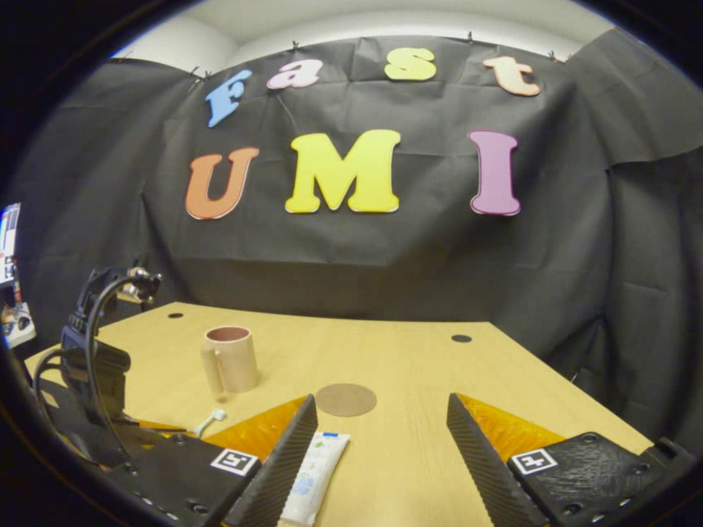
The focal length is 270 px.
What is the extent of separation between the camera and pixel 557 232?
0.59 metres

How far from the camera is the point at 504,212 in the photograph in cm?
62.9

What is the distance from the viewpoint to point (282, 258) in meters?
0.81

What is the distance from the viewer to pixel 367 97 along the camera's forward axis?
2.550 ft

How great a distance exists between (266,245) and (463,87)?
95.5cm

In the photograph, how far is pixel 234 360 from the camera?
0.33 m

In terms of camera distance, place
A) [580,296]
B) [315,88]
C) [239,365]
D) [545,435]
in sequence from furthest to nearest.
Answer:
[315,88] > [580,296] > [239,365] > [545,435]

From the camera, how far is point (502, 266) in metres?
0.66

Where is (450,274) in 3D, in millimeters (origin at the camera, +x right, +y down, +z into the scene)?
(281, 35, 709)

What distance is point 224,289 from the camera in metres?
0.86

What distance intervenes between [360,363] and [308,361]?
0.327 ft

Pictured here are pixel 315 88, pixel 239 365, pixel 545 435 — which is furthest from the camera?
pixel 315 88

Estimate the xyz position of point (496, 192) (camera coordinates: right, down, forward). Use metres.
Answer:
(0.398, -0.237, 0.632)

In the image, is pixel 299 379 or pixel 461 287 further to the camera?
pixel 461 287

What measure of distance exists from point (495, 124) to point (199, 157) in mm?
1144

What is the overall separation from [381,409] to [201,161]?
3.790 feet

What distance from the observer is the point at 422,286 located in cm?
73.3

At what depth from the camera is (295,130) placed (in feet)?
2.69

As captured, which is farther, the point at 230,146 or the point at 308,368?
the point at 230,146

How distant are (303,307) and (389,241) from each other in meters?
0.35

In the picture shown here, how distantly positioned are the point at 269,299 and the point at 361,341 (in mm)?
390

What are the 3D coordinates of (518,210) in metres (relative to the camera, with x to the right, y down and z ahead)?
(0.463, -0.181, 0.619)

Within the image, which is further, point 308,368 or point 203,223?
point 203,223
